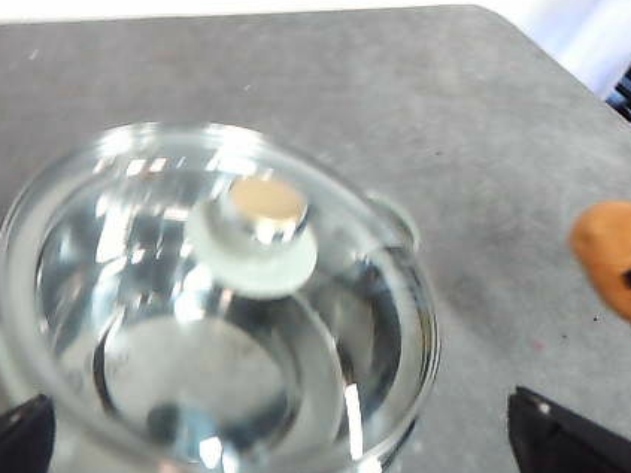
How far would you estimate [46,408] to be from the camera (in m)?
0.123

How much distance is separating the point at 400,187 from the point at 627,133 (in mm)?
429

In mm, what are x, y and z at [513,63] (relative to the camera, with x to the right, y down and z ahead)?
(285, -249, 1013)

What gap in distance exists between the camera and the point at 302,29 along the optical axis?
2.920ft

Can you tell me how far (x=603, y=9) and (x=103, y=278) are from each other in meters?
1.308

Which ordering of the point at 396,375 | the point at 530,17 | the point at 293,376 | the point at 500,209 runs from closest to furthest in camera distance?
the point at 396,375 → the point at 293,376 → the point at 500,209 → the point at 530,17

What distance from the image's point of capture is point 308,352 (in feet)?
1.554

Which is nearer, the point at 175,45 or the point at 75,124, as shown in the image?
the point at 75,124

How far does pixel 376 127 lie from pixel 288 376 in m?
0.389

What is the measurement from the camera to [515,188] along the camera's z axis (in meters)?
0.778

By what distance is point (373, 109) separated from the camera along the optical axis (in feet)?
2.646

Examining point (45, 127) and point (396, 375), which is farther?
point (45, 127)

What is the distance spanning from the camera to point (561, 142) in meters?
0.890

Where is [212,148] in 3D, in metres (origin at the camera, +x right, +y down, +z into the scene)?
(-0.067, -0.057, 0.440)

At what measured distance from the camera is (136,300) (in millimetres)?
465

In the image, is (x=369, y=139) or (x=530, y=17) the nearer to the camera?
(x=369, y=139)

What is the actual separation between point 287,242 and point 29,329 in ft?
0.416

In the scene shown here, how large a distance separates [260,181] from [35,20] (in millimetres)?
500

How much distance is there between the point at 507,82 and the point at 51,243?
2.493 feet

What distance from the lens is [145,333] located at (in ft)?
1.552

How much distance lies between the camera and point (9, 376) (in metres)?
0.305

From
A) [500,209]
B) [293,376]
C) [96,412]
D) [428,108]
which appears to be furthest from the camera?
[428,108]

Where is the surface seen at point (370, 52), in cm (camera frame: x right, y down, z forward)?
(7.1, -23.8, 90.1)
